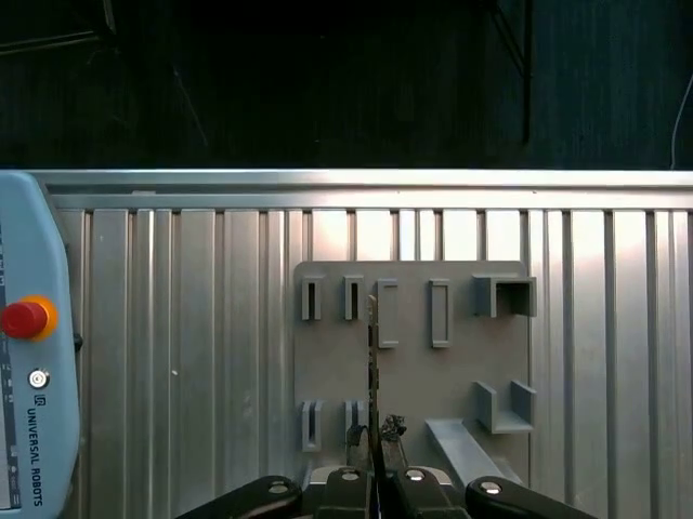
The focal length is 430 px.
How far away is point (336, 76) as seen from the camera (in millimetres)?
1191

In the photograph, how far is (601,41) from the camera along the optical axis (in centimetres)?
122.9

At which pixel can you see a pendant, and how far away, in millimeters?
[34, 411], 345 millimeters

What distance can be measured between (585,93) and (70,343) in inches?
54.09

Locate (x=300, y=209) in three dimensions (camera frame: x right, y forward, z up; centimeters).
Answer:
(-4.0, 38.9, 5.1)

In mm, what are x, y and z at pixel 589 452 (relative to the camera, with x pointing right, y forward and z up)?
(223, 387, -171)

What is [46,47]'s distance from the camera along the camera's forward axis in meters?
1.17

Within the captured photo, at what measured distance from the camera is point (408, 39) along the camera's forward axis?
120.0cm

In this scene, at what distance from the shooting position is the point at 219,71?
46.62 inches

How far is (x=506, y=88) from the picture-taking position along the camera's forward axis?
1203 mm

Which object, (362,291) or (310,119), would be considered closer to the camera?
(362,291)

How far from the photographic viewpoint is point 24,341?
0.34 meters

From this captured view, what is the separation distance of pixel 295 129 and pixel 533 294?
97.4 cm

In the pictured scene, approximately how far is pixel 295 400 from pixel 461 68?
1.13 m

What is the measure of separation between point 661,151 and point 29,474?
1.53 m

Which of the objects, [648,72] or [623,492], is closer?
[623,492]

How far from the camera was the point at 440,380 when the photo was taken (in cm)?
37.9
